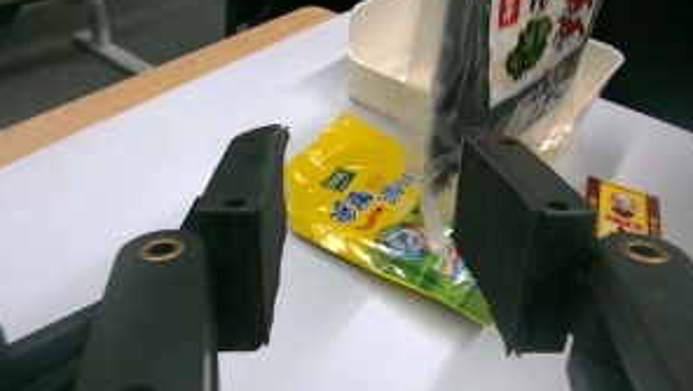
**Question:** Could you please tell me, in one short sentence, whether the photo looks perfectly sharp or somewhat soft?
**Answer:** The photo looks somewhat soft, with fine details and small print blurred.

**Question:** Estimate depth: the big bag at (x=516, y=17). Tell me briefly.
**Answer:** In camera coordinates, the big bag at (x=516, y=17) has a depth of 23.7 centimetres.

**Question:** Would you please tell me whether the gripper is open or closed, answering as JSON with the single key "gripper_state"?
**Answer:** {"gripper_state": "open"}

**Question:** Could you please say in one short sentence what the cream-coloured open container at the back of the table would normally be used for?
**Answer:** It would normally be used for holding or storing things.

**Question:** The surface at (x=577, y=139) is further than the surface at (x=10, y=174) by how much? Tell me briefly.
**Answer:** In this image, the surface at (x=577, y=139) is behind the surface at (x=10, y=174) by roughly 13.8 centimetres.

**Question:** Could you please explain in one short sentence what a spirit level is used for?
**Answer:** A spirit level is used to check whether a surface is perfectly horizontal or vertical.

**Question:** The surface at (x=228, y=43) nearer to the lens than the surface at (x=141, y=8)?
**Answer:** yes

